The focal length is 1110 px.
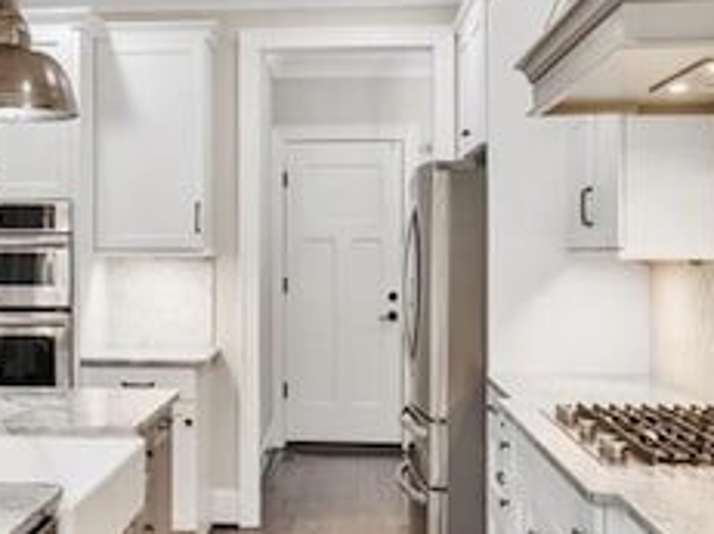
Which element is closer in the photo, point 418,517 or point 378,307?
point 418,517

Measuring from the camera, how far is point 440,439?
4.66 metres

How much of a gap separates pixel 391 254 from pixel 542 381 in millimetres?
3907

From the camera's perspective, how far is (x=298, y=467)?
7.41m

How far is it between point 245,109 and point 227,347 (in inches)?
47.9

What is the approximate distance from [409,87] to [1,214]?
149 inches

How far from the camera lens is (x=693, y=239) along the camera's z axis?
3.55 m

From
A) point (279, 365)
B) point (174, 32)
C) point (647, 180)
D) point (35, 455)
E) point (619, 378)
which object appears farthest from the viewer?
point (279, 365)

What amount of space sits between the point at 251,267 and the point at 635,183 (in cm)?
251

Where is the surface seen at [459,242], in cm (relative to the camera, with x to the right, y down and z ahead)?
(41, -10, 469)

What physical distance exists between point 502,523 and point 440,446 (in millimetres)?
685

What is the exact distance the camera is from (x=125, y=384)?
5.08 m

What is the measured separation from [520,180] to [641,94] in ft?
4.59

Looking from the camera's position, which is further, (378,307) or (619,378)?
(378,307)

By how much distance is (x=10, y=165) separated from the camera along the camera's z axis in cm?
515

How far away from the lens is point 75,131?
203 inches

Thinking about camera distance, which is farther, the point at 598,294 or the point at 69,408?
the point at 598,294

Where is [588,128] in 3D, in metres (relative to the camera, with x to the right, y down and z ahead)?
(0.83, -0.51, 4.22)

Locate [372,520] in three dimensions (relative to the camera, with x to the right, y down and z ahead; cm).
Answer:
(7, 135, 594)

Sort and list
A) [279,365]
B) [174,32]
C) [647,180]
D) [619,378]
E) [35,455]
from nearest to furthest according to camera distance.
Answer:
1. [35,455]
2. [647,180]
3. [619,378]
4. [174,32]
5. [279,365]

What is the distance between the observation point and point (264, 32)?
5627 millimetres

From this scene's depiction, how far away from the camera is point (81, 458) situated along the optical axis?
290cm

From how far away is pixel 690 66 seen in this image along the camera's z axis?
2.66 metres
